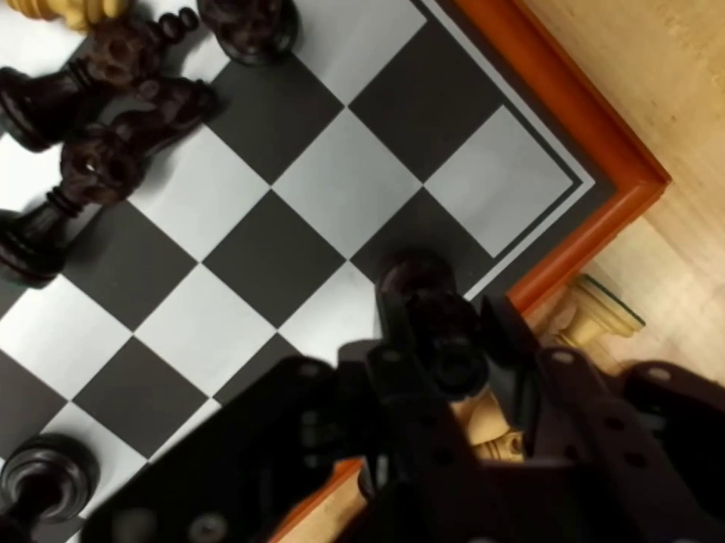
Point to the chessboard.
(x=567, y=90)
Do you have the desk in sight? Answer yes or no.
Yes.
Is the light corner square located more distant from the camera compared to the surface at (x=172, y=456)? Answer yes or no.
Yes.
